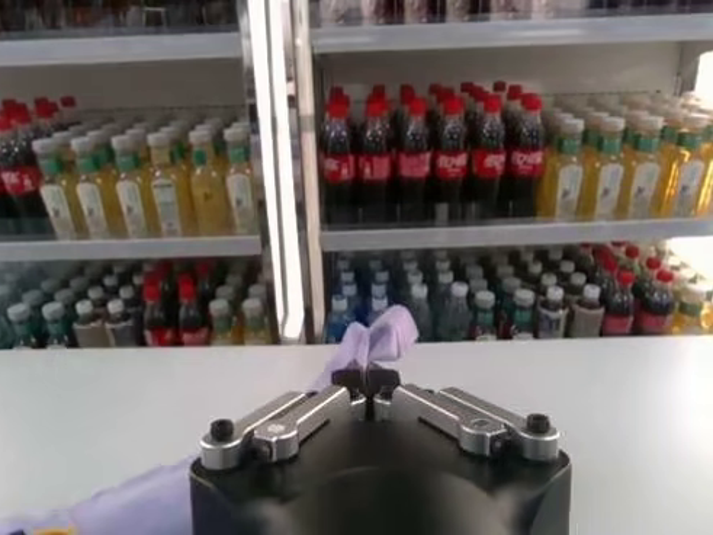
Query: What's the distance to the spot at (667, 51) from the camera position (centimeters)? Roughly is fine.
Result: 116 centimeters
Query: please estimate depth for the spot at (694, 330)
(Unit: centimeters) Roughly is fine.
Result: 98 centimeters
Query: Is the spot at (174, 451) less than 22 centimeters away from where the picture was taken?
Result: nope
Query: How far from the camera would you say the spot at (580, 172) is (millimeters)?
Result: 892 millimeters
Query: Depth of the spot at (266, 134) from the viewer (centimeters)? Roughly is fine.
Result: 75 centimeters
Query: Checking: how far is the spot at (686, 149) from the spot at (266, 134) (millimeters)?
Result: 763 millimeters
